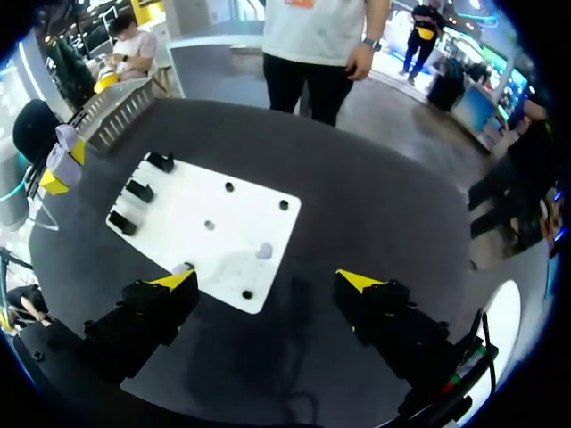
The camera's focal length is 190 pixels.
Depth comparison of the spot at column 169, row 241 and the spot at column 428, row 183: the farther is the spot at column 428, row 183.
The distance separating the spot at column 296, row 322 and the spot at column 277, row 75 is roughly 77 centimetres.
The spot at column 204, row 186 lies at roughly 26 centimetres from the camera.
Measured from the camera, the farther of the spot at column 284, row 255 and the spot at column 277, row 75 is the spot at column 277, row 75.
